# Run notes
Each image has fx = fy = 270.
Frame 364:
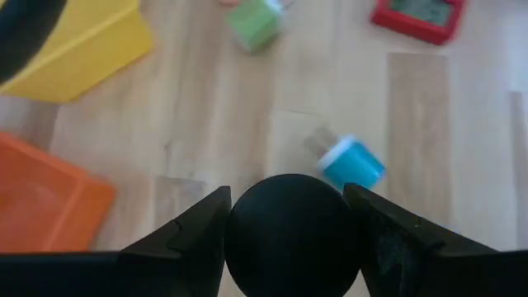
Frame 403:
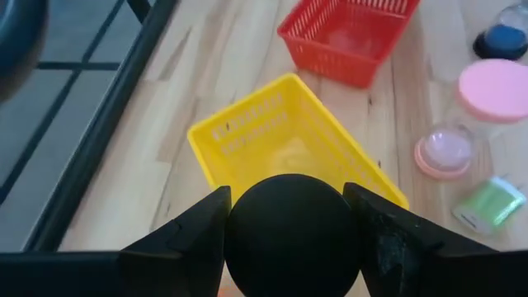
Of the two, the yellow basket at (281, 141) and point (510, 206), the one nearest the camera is point (510, 206).
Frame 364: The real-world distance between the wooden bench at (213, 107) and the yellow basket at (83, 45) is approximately 9.2 cm.
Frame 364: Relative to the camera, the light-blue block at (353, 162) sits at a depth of 16.9 cm.
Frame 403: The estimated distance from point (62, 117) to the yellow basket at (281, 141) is 186.9 cm.
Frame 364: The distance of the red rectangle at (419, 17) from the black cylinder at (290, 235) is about 20.9 cm.
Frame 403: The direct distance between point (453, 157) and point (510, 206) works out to 4.9 cm.
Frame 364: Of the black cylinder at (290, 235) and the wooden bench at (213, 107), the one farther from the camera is the wooden bench.
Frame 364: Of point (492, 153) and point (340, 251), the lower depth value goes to point (340, 251).
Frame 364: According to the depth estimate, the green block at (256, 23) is 19.2 cm from the camera.
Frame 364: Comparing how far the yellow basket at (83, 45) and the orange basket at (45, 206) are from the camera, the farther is the orange basket.
